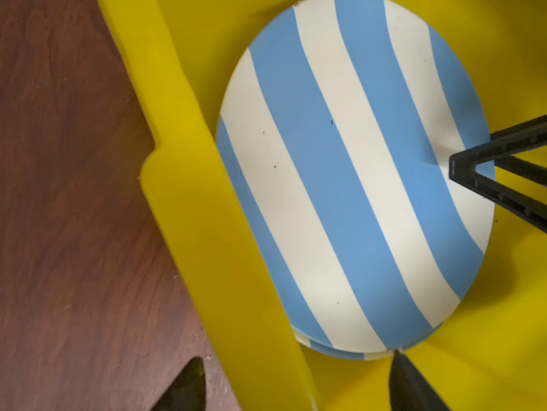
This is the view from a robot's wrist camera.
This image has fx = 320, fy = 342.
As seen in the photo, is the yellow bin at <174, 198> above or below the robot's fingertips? above
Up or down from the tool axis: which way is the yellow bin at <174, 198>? up
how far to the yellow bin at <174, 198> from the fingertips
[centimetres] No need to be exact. roughly 6 cm
